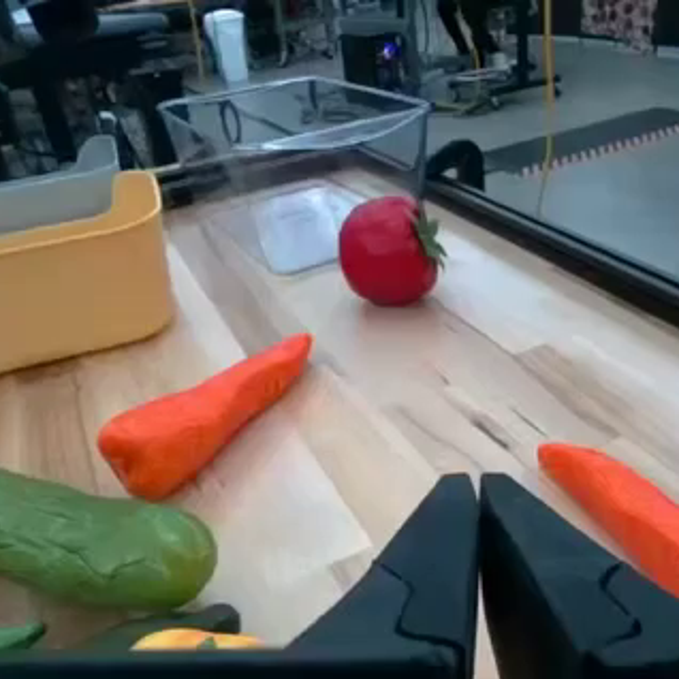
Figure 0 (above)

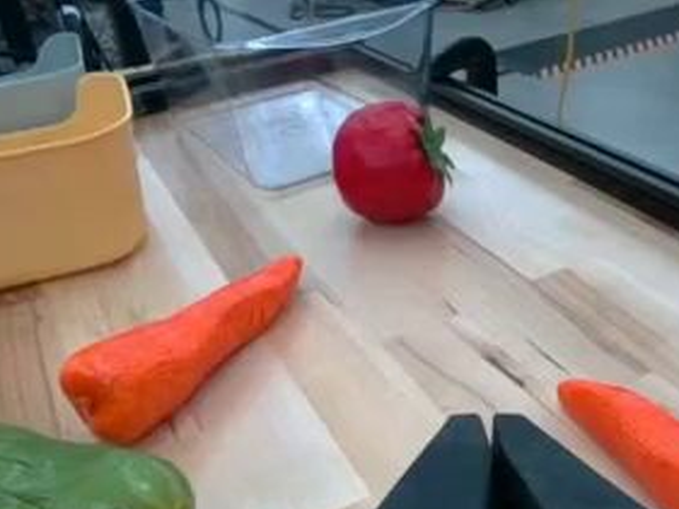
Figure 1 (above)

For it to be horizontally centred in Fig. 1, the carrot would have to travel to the right.
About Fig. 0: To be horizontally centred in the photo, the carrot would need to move right.
